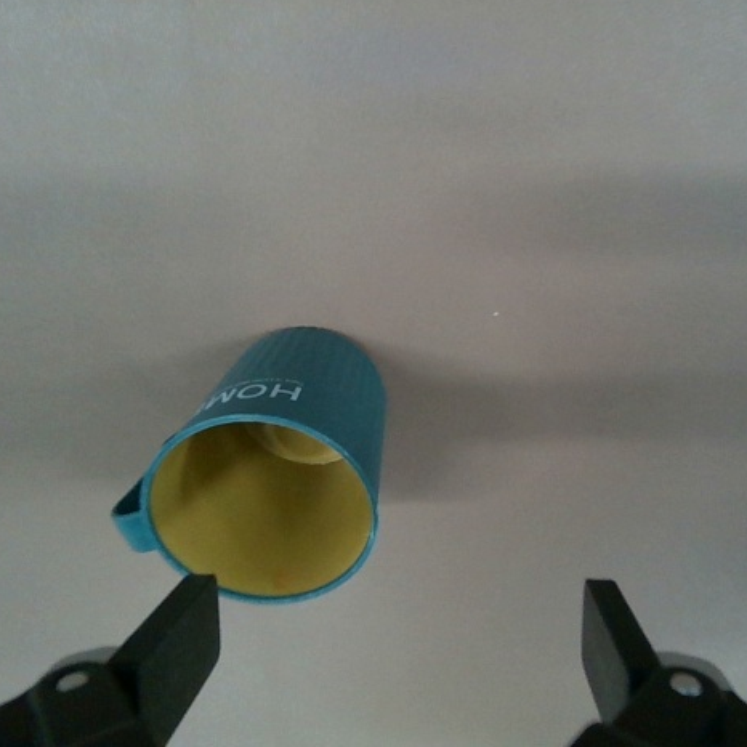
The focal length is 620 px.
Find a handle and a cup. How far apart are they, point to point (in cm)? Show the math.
Handle: pixel (129, 515), depth ≈ 24.1 cm
Cup: pixel (257, 497), depth ≈ 28.3 cm
Difference across the image ≈ 3.8 cm
Depth difference = 28.3 - 24.1 = 4.2 cm
Distance = sqrt(difference across the image^2 + depth difference^2) = sqrt(3.8^2 + 4.2^2) = 5.7 cm
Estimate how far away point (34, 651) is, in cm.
36.4
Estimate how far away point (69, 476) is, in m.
0.318
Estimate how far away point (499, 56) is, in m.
0.246
